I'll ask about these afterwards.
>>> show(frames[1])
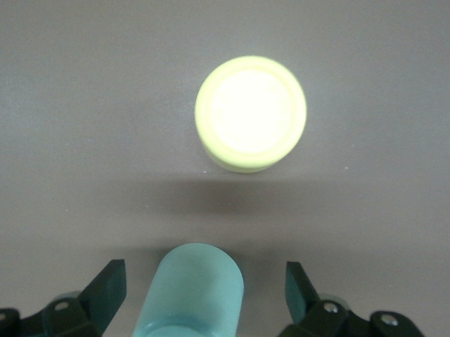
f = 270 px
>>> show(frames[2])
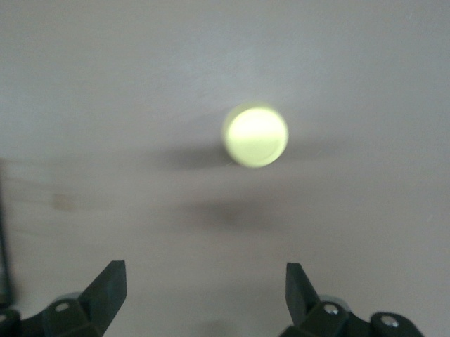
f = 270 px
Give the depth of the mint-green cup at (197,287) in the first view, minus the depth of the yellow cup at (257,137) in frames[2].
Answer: -90 mm
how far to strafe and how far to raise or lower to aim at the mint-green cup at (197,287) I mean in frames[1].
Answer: Left 7 mm and down 14 mm
